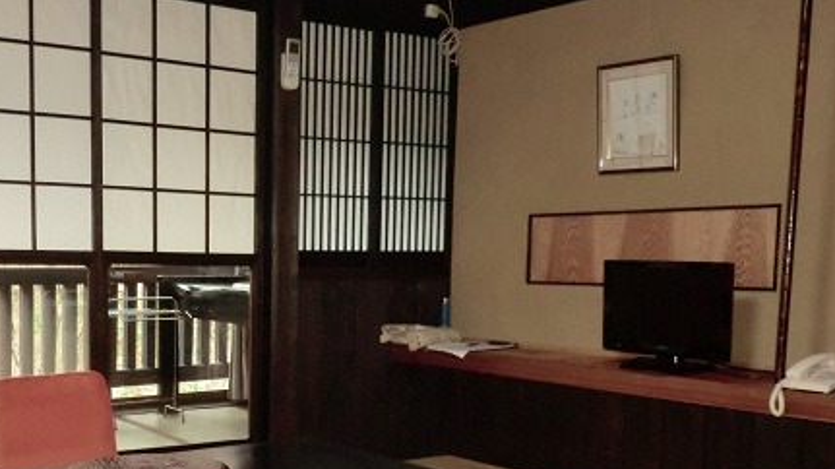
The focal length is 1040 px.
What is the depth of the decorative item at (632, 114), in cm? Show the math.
Edges: (638, 60), (638, 172)
Actual size ≈ 38.6 cm
Apparent size = 172 − 60 = 112 px
Distance from the camera = focal length × actual size ÷ apparent size = 1040 × 38.6 ÷ 112 = 358.4 cm
